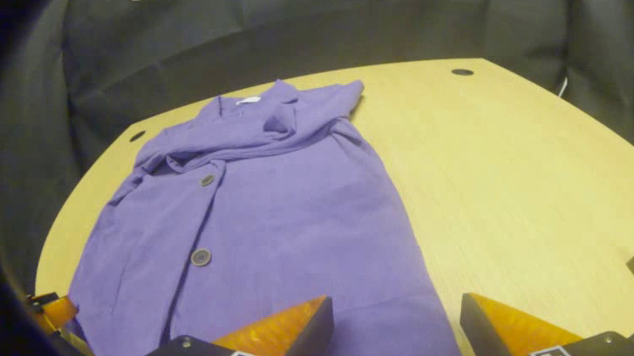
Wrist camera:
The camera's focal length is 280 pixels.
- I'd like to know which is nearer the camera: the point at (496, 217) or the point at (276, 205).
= point at (496, 217)
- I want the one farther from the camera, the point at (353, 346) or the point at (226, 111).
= point at (226, 111)
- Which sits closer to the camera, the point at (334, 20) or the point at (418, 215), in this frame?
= point at (418, 215)
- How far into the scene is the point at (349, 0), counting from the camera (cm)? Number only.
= 54
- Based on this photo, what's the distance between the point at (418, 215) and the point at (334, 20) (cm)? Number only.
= 60
